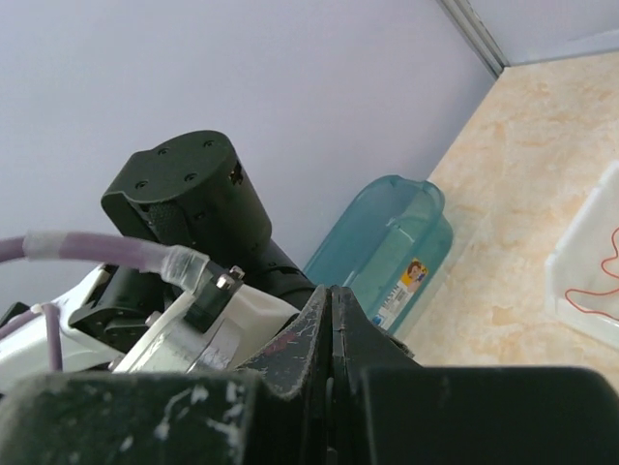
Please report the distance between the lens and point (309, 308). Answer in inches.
It's about 4.6 in away.
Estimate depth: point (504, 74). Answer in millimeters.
The camera is 817 mm from point (504, 74).
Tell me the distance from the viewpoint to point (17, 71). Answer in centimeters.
61.0 cm or so.
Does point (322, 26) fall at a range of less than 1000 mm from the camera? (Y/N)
Y.
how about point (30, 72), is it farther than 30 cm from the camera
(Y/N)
Y.
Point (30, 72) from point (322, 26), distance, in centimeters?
Around 44.8 cm, point to point.
